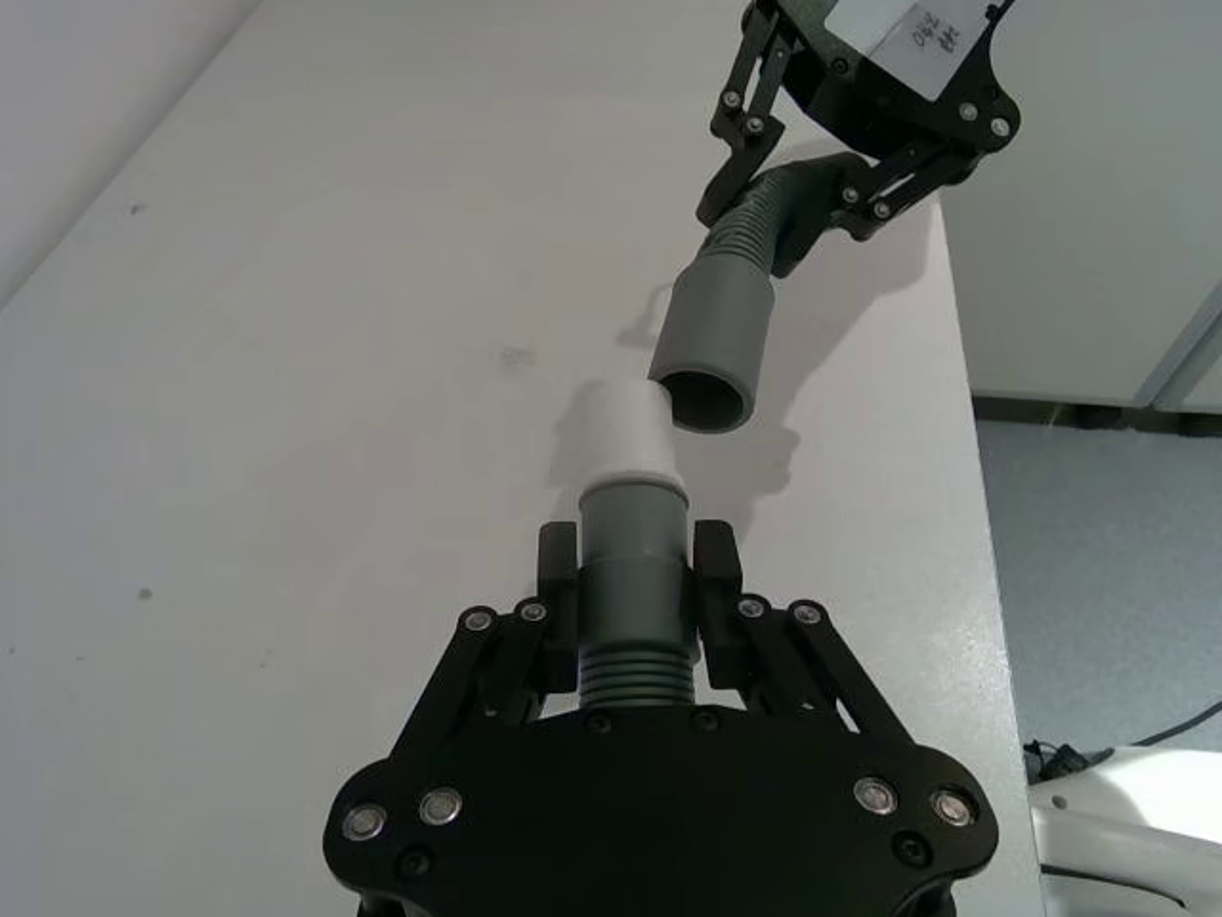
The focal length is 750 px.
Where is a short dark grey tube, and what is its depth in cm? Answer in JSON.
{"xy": [715, 333], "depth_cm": 18.9}
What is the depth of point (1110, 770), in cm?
67.4
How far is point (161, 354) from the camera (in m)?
0.372
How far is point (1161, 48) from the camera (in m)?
0.733
